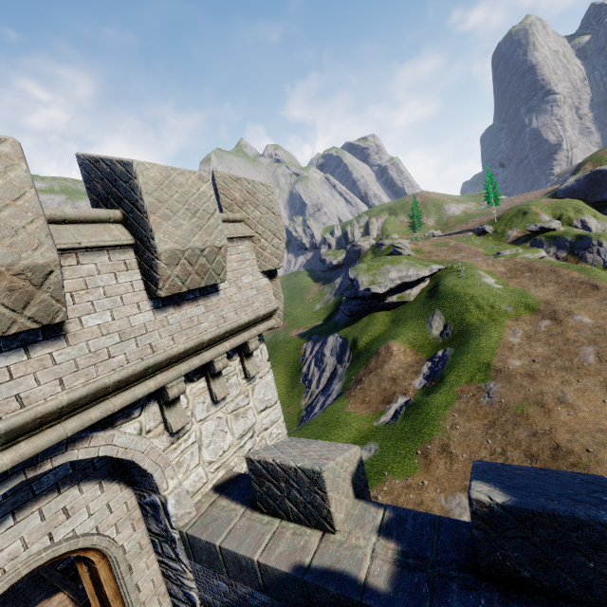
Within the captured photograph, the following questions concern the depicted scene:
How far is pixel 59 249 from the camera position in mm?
3453

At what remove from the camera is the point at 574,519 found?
2.67 m

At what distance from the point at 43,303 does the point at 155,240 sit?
145cm

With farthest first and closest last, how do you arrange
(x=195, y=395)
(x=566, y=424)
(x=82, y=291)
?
(x=566, y=424) > (x=195, y=395) > (x=82, y=291)

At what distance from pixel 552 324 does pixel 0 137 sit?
3617 centimetres

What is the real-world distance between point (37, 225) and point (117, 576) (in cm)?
524

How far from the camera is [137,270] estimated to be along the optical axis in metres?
4.28

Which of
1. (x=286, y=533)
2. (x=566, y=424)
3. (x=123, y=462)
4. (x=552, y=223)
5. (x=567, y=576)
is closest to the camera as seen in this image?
(x=567, y=576)

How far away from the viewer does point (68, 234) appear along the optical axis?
11.8 feet

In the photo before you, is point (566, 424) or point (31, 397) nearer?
point (31, 397)

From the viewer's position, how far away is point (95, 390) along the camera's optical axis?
3615 mm

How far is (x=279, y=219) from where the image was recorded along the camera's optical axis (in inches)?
264

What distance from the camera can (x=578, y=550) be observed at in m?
2.71

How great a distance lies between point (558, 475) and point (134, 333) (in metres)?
5.54

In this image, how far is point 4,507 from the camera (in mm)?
3730

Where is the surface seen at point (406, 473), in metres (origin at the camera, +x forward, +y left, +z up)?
(20.27, -6.87, -11.37)

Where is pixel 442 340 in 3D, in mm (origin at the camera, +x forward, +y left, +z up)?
(33531, -15351, -4139)

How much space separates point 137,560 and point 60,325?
426 centimetres

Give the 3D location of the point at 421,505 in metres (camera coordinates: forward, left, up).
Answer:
(17.72, -6.89, -11.77)

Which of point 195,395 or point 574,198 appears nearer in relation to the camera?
point 195,395

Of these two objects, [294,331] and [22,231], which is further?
[294,331]

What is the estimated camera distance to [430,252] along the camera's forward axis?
5488cm

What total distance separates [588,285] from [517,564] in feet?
128
